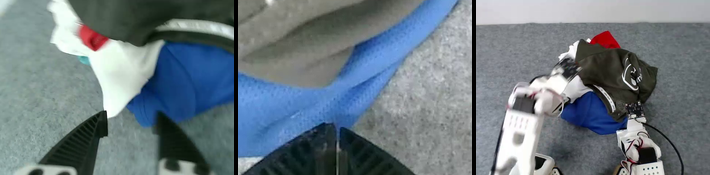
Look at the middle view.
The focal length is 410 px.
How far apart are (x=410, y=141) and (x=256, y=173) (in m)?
0.055

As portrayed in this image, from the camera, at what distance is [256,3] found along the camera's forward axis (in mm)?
79

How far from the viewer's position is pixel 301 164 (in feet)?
0.358

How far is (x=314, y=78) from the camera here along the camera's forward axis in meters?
0.109

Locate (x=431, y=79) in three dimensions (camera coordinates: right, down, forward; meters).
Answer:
(0.026, -0.003, 0.138)

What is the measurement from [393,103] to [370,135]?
0.53 inches

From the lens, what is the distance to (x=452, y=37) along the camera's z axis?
5.45 inches

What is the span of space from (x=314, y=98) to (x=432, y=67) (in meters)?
0.042

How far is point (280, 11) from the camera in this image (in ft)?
0.259

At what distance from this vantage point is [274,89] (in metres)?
0.119

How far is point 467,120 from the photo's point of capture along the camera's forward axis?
0.137 metres

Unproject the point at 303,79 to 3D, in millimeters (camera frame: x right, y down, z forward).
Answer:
(-13, -2, 107)

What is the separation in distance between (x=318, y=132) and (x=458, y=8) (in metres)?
0.064

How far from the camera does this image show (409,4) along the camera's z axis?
109 millimetres

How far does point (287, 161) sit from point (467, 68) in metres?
0.069

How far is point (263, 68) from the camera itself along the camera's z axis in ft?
0.316

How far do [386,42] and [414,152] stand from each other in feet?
0.128

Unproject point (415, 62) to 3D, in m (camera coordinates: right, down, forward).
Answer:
(0.021, -0.008, 0.138)
